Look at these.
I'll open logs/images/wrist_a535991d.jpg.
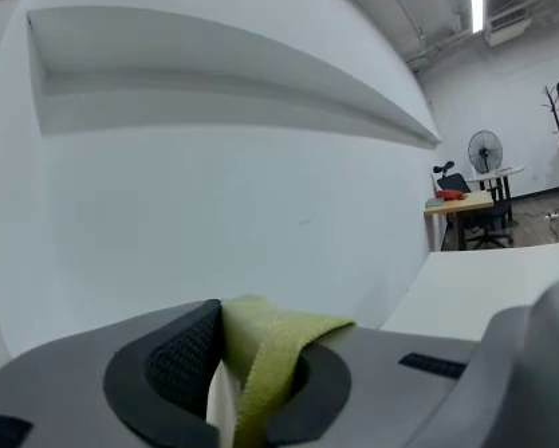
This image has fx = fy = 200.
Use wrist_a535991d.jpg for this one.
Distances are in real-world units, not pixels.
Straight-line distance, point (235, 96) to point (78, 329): 62 cm.
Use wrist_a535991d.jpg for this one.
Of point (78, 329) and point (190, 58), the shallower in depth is point (78, 329).
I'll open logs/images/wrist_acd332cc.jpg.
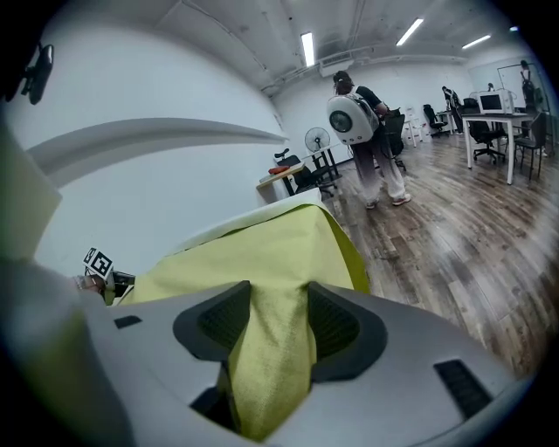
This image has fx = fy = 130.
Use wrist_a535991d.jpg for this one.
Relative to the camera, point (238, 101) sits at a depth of 47 cm.
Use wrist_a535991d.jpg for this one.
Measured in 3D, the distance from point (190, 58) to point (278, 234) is 48 cm.
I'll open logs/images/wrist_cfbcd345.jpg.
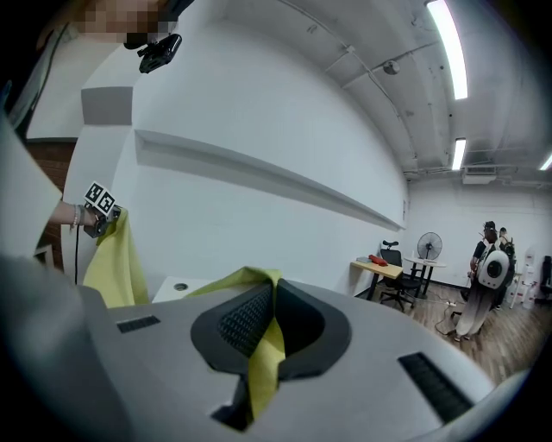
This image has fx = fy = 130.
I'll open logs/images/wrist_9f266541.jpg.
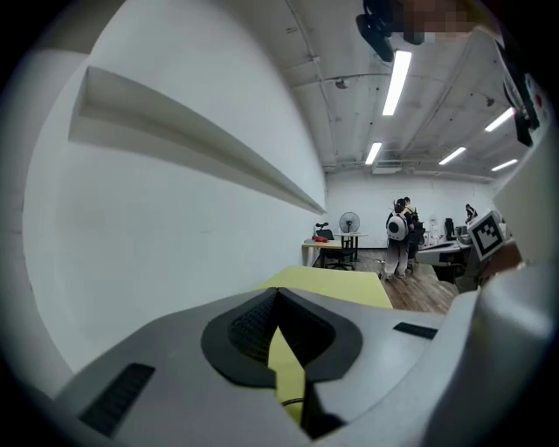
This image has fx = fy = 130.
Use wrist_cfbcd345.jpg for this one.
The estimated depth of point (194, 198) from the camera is 72 cm.
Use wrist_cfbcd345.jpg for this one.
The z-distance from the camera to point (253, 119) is 71 cm.
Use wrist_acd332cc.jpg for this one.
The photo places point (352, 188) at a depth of 203 cm.
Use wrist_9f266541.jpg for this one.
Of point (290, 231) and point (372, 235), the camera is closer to point (290, 231).
